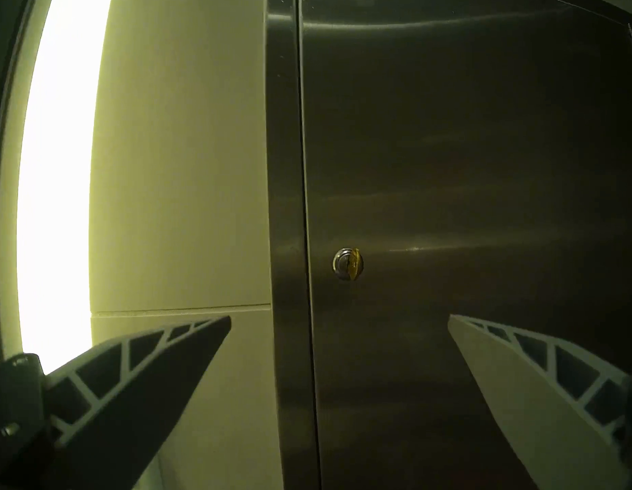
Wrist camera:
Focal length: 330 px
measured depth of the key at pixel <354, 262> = 229 mm
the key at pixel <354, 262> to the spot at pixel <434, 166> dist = 94 mm
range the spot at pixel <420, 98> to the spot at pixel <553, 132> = 128 mm
